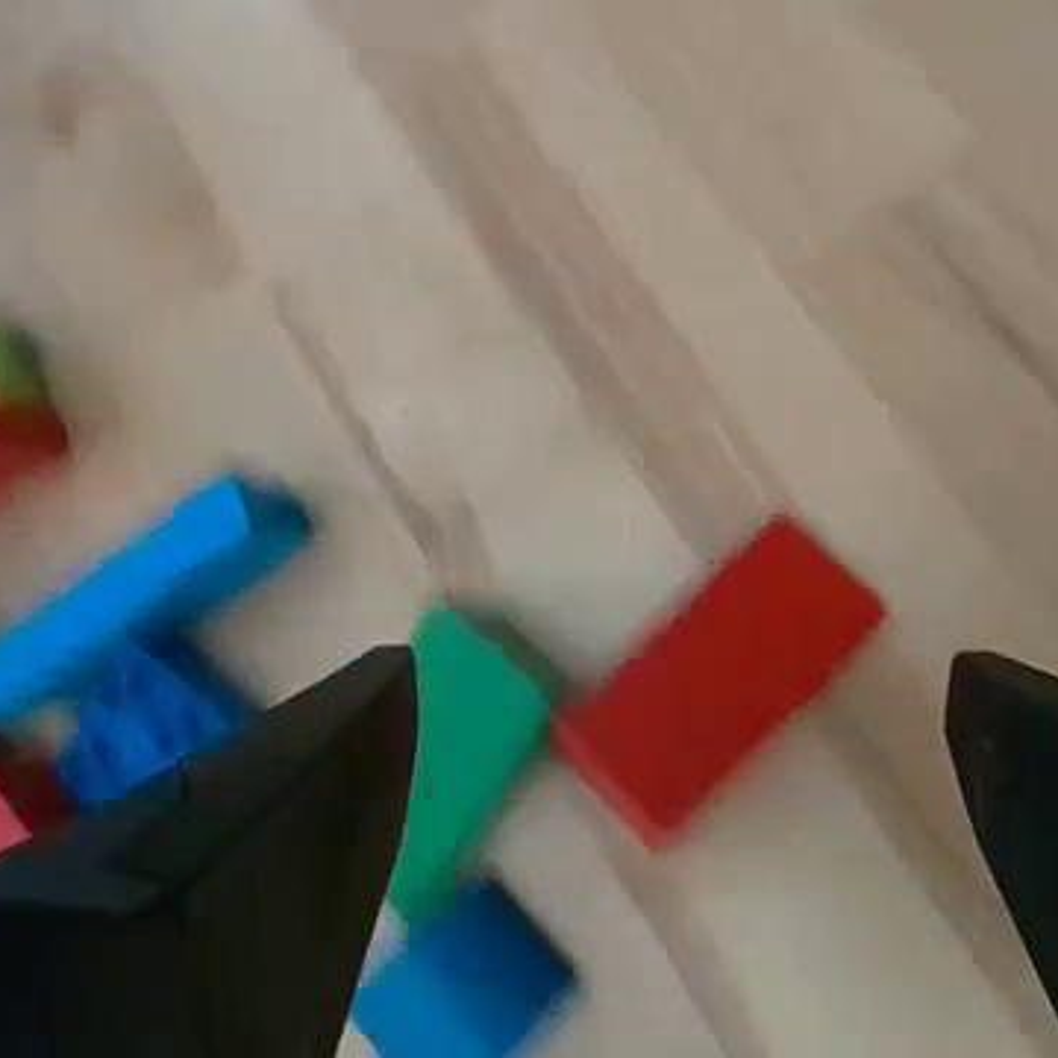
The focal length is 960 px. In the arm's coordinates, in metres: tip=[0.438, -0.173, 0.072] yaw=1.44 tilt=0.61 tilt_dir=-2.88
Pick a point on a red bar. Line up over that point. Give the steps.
Red bar: at (718, 674)
Going straight down, the gripper lands at: (755, 717)
Gap right in the image ~ -0.006 m
Gap up in the image ~ 0.007 m
Image right, in the arm's axes = (cos(yaw), sin(yaw)) = (cos(1.44), sin(1.44)) = (0.130, 0.991)
Image up, in the arm's axes = (-sin(yaw), cos(yaw)) = (-0.991, 0.130)
Move = gap right * image right + gap up * image up = -0.006 * (0.130, 0.991) + 0.007 * (-0.991, 0.130) = (-0.008, -0.005) m
New position = tip + move = (0.438, -0.173) + (-0.008, -0.005) = (0.430, -0.178) m
Length of the move = sqrt((-0.008)**2 + (-0.005)**2) = 0.009 m
Lined up before moving (within 0.02 m)? 0.009 < 0.02, so yes
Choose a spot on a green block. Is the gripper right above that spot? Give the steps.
Green block: at (462, 750)
Going straight down, the gripper lands at: (755, 717)
Gap right in the image ~ -0.054 m
Gap up in the image ~ -0.006 m
Image right, in the arm's axes = (cos(yaw), sin(yaw)) = (cos(1.44), sin(1.44)) = (0.130, 0.991)
Image up, in the arm's axes = (-sin(yaw), cos(yaw)) = (-0.991, 0.130)
Move = gap right * image right + gap up * image up = -0.054 * (0.130, 0.991) + (-0.006) * (-0.991, 0.130) = (-0.001, -0.054) m
New position = tip + move = (0.438, -0.173) + (-0.001, -0.054) = (0.437, -0.227) m
Length of the move = sqrt((-0.001)**2 + (-0.054)**2) = 0.054 m
Lined up (within 0.02 m)? 0.054 >= 0.02, so no
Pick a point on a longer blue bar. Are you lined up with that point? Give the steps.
Longer blue bar: at (136, 598)
Going straight down, the gripper lands at: (755, 717)
Gap right in the image ~ -0.123 m
Gap up in the image ~ 0.024 m
Image right, in the arm's axes = (cos(yaw), sin(yaw)) = (cos(1.44), sin(1.44)) = (0.130, 0.991)
Image up, in the arm's axes = (-sin(yaw), cos(yaw)) = (-0.991, 0.130)
Move = gap right * image right + gap up * image up = -0.123 * (0.130, 0.991) + 0.024 * (-0.991, 0.130) = (-0.040, -0.119) m
New position = tip + move = (0.438, -0.173) + (-0.040, -0.119) = (0.398, -0.292) m
Length of the move = sqrt((-0.040)**2 + (-0.119)**2) = 0.126 m
Lined up (within 0.02 m)? 0.126 >= 0.02, so no
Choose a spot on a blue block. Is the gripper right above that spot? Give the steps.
Blue block: at (462, 977)
Going straight down, the gripper lands at: (755, 717)
Gap right in the image ~ -0.053 m
Gap up in the image ~ -0.046 m
Image right, in the arm's axes = (cos(yaw), sin(yaw)) = (cos(1.44), sin(1.44)) = (0.130, 0.991)
Image up, in the arm's axes = (-sin(yaw), cos(yaw)) = (-0.991, 0.130)
Move = gap right * image right + gap up * image up = -0.053 * (0.130, 0.991) + (-0.046) * (-0.991, 0.130) = (0.039, -0.059) m
New position = tip + move = (0.438, -0.173) + (0.039, -0.059) = (0.477, -0.232) m
Length of the move = sqrt(0.039**2 + (-0.059)**2) = 0.071 m
Lined up (within 0.02 m)? 0.071 >= 0.02, so no
